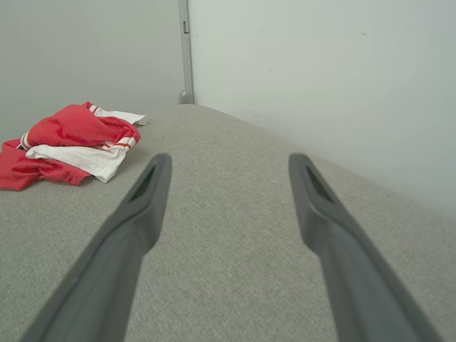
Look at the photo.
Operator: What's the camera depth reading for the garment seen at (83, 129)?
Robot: 16.5 in
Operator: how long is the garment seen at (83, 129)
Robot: 8.2 in
